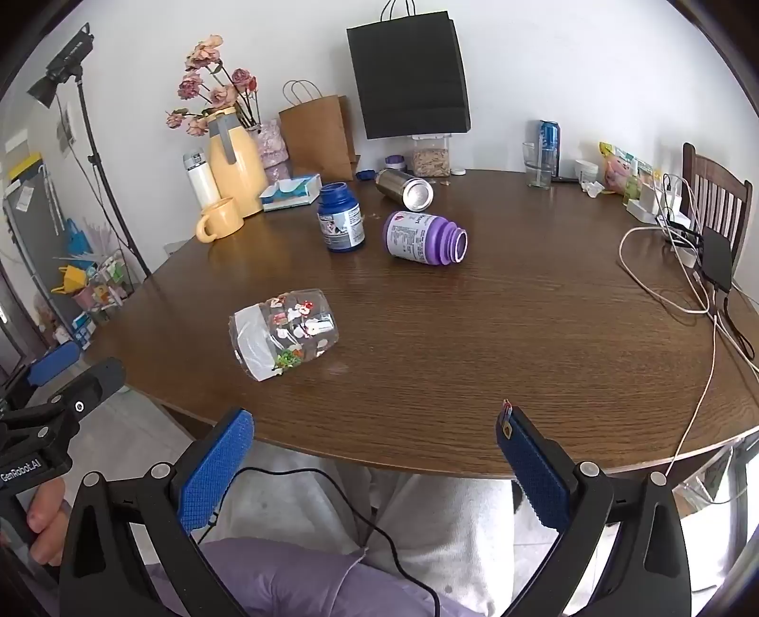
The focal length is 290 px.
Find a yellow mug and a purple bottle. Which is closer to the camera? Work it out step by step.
Yellow mug: pixel (219, 219), depth: about 57.7 cm
Purple bottle: pixel (425, 238), depth: about 33.1 cm
Depths: 33.1 < 57.7
Answer: purple bottle
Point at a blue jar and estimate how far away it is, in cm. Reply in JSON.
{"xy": [341, 223], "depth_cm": 39.9}
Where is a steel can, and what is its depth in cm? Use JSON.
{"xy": [549, 129], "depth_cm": 52.8}
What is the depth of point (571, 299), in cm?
28.6
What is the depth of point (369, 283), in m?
0.365
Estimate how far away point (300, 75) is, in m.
0.595
